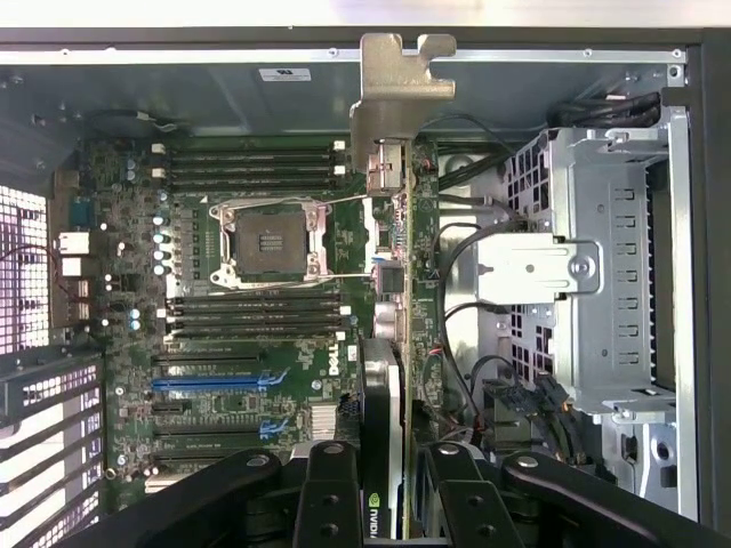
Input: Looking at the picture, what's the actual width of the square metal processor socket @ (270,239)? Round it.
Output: about 0.06 m
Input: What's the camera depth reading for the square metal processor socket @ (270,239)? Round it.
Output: about 0.38 m
